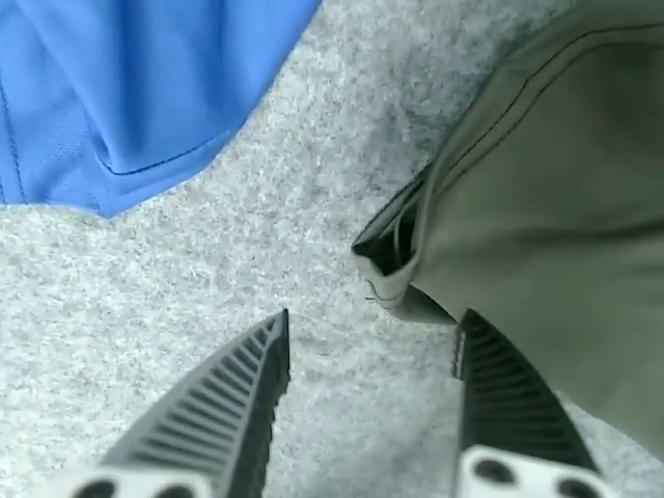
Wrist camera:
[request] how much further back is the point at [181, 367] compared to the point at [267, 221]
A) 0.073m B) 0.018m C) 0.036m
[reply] C) 0.036m
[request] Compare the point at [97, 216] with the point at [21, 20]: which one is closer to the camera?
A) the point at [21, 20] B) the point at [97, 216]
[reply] A) the point at [21, 20]
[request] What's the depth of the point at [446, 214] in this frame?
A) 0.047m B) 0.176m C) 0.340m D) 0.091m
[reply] B) 0.176m
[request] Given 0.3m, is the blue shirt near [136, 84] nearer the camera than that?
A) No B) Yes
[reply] B) Yes
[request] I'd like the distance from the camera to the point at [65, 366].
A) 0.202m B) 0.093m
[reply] A) 0.202m
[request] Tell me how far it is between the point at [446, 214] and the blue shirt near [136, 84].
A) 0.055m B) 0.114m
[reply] B) 0.114m
